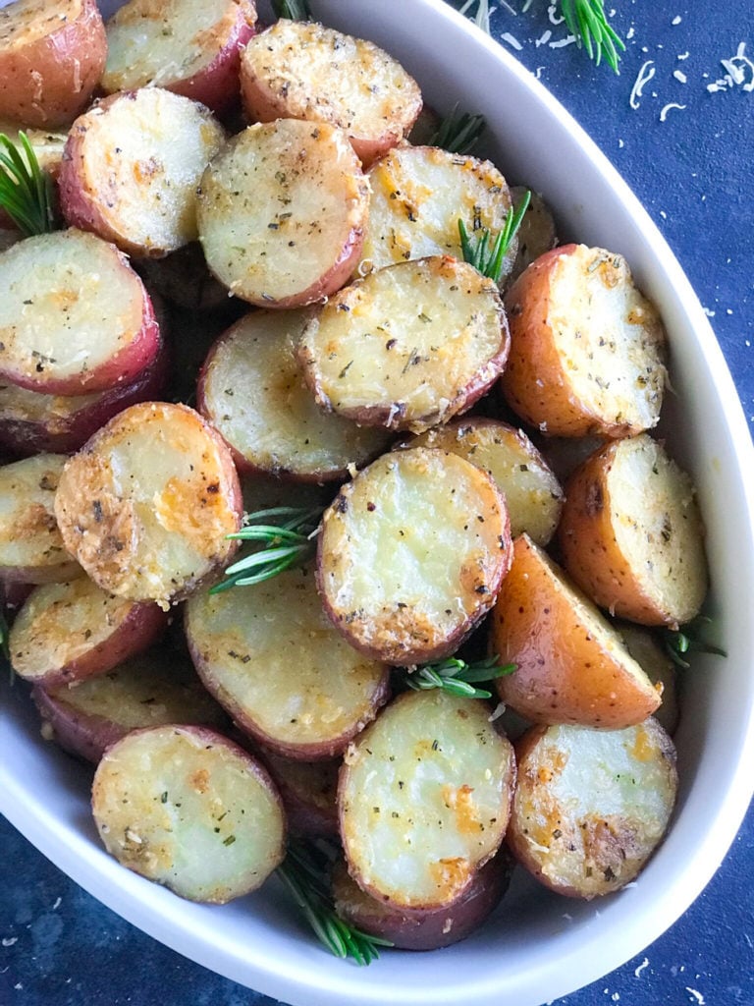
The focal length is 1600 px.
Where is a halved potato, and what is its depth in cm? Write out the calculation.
Pixel: (424, 799)
Endpoints: (396, 906), (453, 697)
Size in the image = sqrt((453 - 396)^2 + (906 - 697)^2) = 217 px
Actual size: about 5.0 cm
Depth = focal length * actual size / size in the image = 1600 * 5.0 / 217 = 36.9 cm
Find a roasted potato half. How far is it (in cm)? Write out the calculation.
Pixel: (635, 533)
Endpoints: (610, 445), (664, 624)
Size in the image = sqrt((664 - 610)^2 + (624 - 445)^2) = 187 px
Actual size: about 4.5 cm
Depth = focal length * actual size / size in the image = 1600 * 4.5 / 187 = 38.5 cm
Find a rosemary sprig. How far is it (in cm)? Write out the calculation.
Pixel: (324, 910)
Endpoints: (286, 856), (366, 964)
Size in the image = sqrt((366 - 286)^2 + (964 - 856)^2) = 134 px
Actual size: about 3.3 cm
Depth = focal length * actual size / size in the image = 1600 * 3.3 / 134 = 39.4 cm
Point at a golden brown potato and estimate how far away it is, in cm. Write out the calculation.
Pixel: (562, 651)
Endpoints: (506, 577), (620, 727)
Size in the image = sqrt((620 - 506)^2 + (727 - 577)^2) = 188 px
Actual size: about 4.4 cm
Depth = focal length * actual size / size in the image = 1600 * 4.4 / 188 = 37.4 cm
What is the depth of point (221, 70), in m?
0.391
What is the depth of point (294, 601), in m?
0.382
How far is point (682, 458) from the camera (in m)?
0.403
